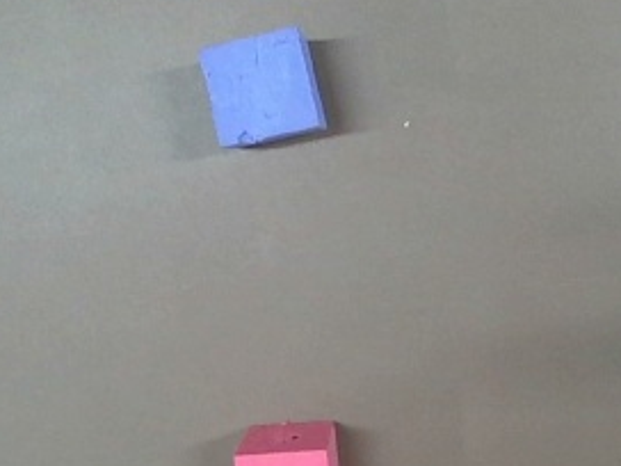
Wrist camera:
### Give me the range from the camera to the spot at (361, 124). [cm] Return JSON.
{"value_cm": 58.3}

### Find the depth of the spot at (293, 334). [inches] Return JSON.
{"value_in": 23.6}

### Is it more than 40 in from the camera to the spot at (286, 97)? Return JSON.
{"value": false}

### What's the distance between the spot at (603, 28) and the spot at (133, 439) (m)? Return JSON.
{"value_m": 0.417}

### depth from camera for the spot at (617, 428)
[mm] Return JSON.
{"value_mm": 584}

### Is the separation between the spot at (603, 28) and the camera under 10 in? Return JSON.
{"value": false}

